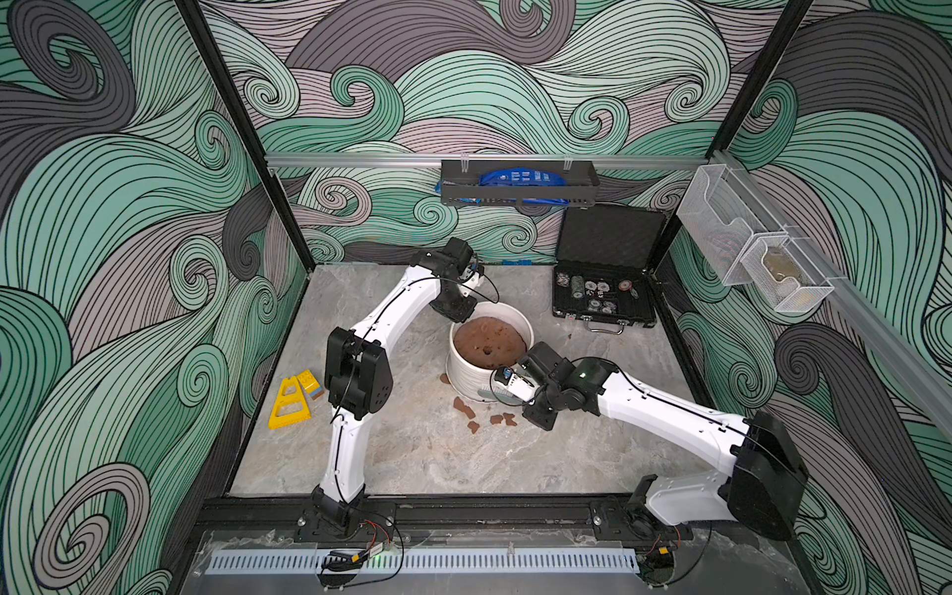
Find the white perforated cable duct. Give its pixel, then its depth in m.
(218, 561), 0.703 m
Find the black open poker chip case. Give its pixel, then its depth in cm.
(605, 250), 115.2 cm
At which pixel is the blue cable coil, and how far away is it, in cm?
(517, 178), 93.9 cm
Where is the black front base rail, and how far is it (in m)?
(269, 511), 0.772 m
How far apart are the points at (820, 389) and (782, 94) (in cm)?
61.1
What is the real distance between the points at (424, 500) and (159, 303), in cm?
65.1
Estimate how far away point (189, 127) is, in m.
0.735
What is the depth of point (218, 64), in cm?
78.4
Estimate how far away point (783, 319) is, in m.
0.771
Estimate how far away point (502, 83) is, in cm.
83.6
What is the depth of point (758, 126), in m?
0.826
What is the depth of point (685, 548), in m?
0.716
